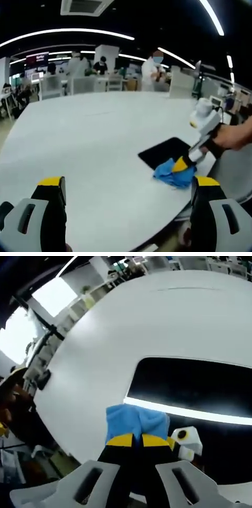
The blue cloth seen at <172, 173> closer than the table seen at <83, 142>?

yes

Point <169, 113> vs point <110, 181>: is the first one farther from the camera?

yes

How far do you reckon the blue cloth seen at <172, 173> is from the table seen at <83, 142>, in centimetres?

Around 31.1 centimetres, point to point.

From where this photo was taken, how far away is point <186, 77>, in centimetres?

Around 130.4 centimetres.

